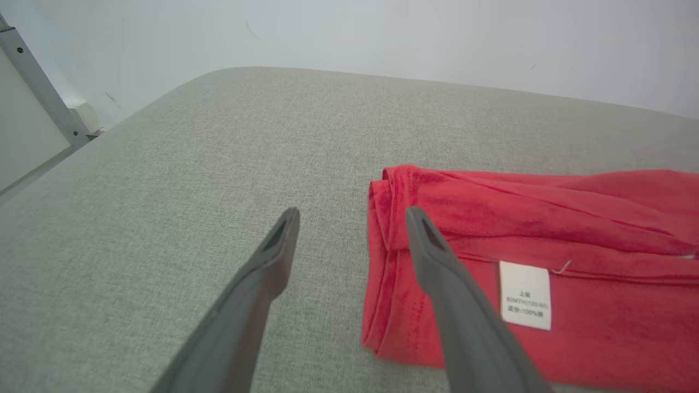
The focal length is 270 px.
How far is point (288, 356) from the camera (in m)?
0.131
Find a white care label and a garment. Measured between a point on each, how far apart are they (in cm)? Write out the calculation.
White care label: at (525, 287), depth ≈ 14.4 cm
Garment: at (610, 221), depth ≈ 15.1 cm
Offset in the image plane ≈ 6.8 cm
Depth offset = 15.1 - 14.4 = 0.7 cm
Straight-line distance = √(offset in the image plane² + depth offset²) = √(6.8² + 0.7²) = 6.8 cm
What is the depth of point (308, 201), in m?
0.191
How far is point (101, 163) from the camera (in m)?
0.230
